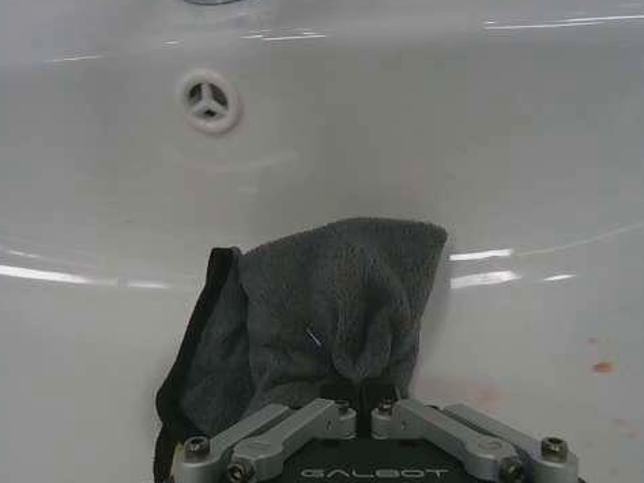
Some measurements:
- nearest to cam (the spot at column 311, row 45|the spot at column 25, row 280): The spot at column 311, row 45
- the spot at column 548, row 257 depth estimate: 251 millimeters
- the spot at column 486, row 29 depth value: 220 millimeters
